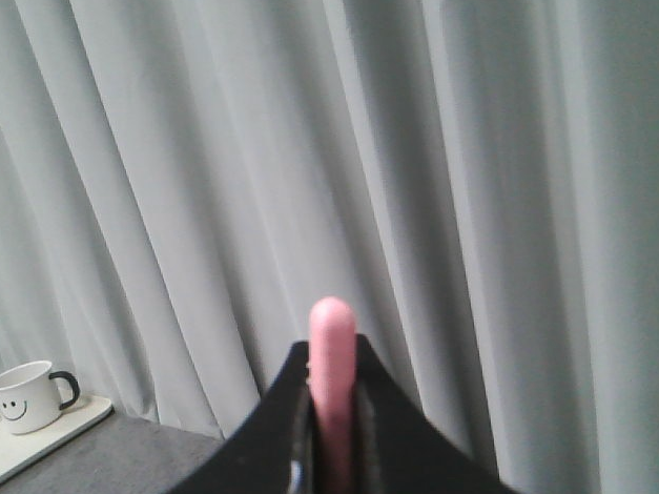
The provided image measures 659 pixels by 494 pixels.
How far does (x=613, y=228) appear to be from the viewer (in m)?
0.38

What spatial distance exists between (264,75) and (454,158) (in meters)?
0.19

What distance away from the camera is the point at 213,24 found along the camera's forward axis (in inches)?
19.50

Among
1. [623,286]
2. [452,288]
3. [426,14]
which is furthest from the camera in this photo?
[452,288]

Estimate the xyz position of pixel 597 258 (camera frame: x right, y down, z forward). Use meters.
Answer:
(0.198, 0.008, 0.387)

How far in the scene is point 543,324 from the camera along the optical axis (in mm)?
459

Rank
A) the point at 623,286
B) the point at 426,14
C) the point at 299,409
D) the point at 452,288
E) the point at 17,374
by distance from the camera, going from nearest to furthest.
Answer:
the point at 299,409
the point at 623,286
the point at 426,14
the point at 452,288
the point at 17,374

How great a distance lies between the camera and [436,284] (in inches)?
19.47

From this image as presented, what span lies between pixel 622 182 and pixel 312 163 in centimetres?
26.0

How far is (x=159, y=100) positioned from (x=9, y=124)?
0.28 metres

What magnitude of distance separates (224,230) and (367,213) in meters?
0.20

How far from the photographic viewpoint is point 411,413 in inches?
3.24

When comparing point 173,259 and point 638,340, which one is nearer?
point 638,340

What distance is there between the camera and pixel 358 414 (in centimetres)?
8.5

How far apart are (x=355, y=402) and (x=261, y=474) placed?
0.03 meters

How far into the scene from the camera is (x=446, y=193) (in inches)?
18.65

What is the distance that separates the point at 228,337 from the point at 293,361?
54.8 cm

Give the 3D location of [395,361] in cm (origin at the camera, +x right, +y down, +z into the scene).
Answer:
(6.8, 11.8, 53.9)

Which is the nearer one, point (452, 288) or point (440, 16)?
point (440, 16)

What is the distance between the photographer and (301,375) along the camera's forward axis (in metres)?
0.10

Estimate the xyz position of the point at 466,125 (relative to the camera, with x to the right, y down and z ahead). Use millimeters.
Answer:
(111, -99, 420)

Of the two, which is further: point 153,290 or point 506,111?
point 153,290

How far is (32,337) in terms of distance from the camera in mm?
945
